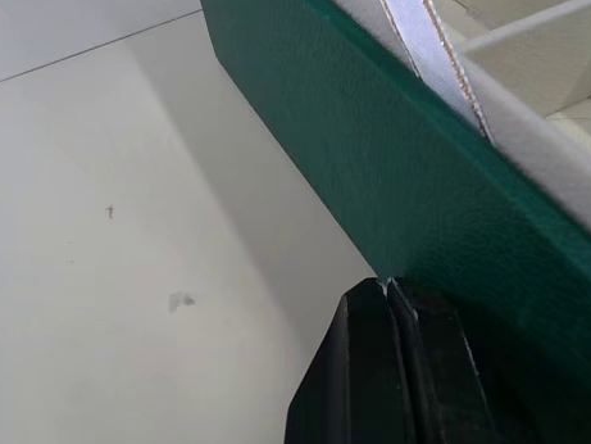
Question: Depth of the jewelry box located at (x=444, y=205) from the viewer, in cm?
Answer: 7.4 centimeters.

Question: what depth is point (x=410, y=198) at
Answer in cm.
Answer: 8.2 centimeters.

Question: Which is farther out, point (x=227, y=63) or point (x=255, y=353)?
Answer: Point (x=227, y=63).

Question: which of point (x=471, y=95) and point (x=151, y=168) does the camera see from farther away
Answer: Point (x=151, y=168).

